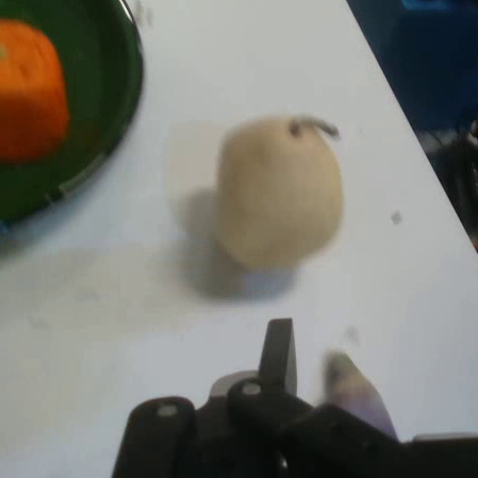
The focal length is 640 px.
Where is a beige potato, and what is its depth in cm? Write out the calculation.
Pixel: (280, 194)
Endpoints: (217, 193), (343, 193)
Apparent size = 343 - 217 = 126 px
Real size ≈ 6.3 cm
Distance = focal length × real size / apparent size = 640 × 6.3 / 126 = 32.0 cm
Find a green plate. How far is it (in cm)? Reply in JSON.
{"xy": [101, 95], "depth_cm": 36.5}
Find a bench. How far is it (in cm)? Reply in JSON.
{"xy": [293, 73], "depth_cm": 44.1}
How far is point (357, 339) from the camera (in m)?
0.36
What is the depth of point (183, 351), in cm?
32.9
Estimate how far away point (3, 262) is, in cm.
31.9
